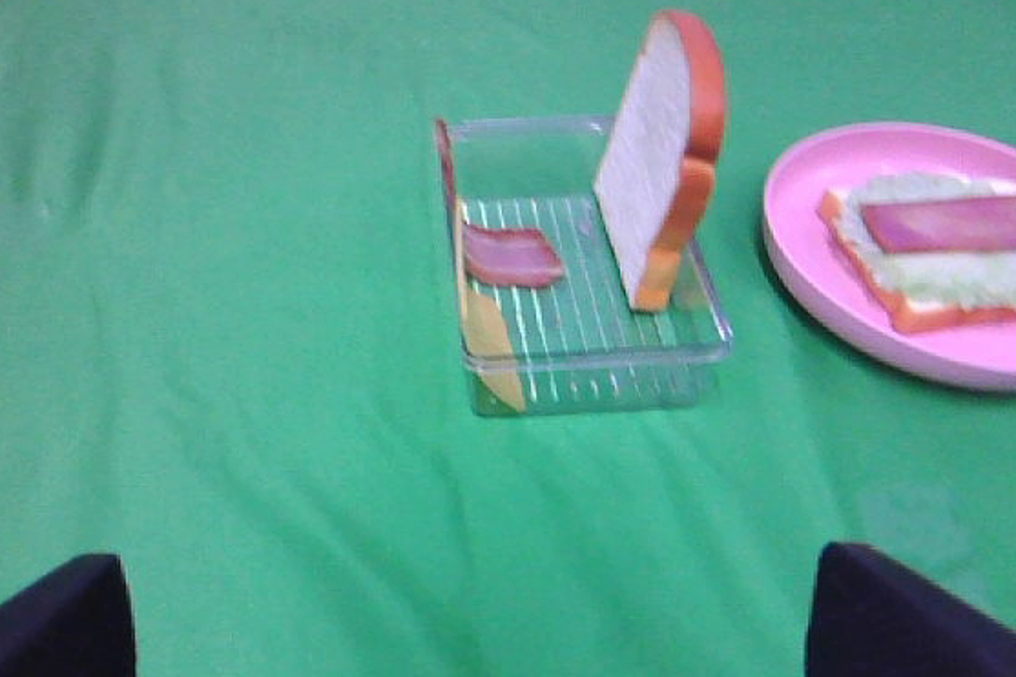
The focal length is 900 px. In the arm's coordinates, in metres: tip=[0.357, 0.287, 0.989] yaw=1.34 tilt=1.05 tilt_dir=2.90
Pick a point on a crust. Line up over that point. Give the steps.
Crust: pixel (912, 322)
Going straight down, the gripper lands: below the image
Gap right in the image ≈ 0.252 m
Gap up in the image ≈ 0.283 m
Image right, in the arm's axes = (cos(yaw), sin(yaw)) = (cos(1.34), sin(1.34)) = (0.229, 0.973)
Image up, in the arm's axes = (-sin(yaw), cos(yaw)) = (-0.973, 0.229)
Move = gap right · image right + gap up · image up = 0.252 · (0.229, 0.973) + 0.283 · (-0.973, 0.229) = (-0.218, 0.310) m
Goal = tip + move = (0.357, 0.287) + (-0.218, 0.310) = (0.139, 0.597) m
Length of the move = √((-0.218)² + 0.310²) = 0.379 m
Lined up already (within 0.02 m)? 0.379 ≥ 0.02, so no
